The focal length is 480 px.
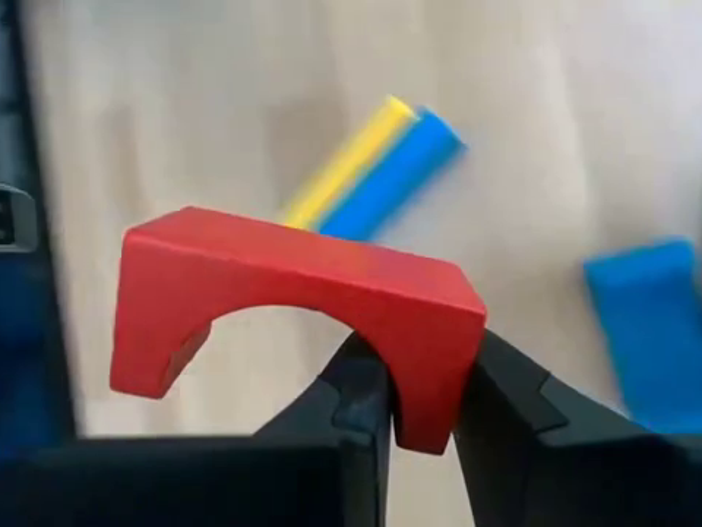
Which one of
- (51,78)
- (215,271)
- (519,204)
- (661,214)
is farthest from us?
(51,78)

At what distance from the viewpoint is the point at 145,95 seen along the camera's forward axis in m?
0.28

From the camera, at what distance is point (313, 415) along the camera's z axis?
63 millimetres

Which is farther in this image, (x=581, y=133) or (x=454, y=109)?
(x=454, y=109)

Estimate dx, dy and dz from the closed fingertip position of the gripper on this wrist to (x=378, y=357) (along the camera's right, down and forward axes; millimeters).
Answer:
(-9, -2, -26)

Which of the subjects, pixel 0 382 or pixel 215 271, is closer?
pixel 215 271

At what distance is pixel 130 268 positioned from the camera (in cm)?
7.7

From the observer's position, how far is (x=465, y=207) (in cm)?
19.5

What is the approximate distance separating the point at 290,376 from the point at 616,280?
0.509 feet

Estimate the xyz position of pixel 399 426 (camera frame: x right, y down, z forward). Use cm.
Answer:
(0.9, 2.9, 8.5)

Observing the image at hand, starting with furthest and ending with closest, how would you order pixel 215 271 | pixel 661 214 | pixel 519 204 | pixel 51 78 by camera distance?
pixel 51 78 > pixel 519 204 > pixel 661 214 > pixel 215 271

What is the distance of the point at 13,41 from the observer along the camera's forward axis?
13.67 inches

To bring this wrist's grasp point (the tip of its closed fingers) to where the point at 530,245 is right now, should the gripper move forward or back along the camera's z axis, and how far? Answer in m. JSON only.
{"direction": "forward", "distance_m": 0.074}

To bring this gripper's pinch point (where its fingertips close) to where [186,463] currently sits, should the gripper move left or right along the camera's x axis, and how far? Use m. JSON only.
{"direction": "left", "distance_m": 0.026}

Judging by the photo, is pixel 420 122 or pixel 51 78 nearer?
pixel 420 122

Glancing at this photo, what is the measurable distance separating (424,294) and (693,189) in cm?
13.5

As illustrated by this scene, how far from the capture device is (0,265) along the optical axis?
1.053 feet

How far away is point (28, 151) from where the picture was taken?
337mm

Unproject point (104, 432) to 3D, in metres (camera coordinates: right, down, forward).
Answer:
(-0.158, 0.109, 0.307)

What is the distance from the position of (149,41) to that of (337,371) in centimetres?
28.0

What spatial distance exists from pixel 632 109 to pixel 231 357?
216 mm

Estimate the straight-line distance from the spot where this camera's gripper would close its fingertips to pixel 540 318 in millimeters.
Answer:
95

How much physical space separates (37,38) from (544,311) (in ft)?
1.24

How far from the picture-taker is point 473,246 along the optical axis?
0.635 feet

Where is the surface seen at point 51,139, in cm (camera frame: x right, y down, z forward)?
(-20.6, -8.5, 32.9)

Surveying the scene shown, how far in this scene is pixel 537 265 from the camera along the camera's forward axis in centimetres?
18.2

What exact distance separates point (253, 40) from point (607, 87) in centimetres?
17.1
